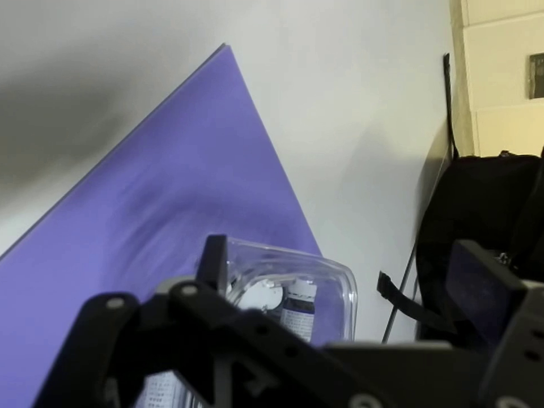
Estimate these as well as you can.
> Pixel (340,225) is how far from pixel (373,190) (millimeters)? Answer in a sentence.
The distance is about 102 millimeters.
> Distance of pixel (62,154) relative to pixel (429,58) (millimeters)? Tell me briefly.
Estimated: 695 millimeters.
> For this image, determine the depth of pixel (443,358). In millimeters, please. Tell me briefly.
Looks like 94 millimeters.
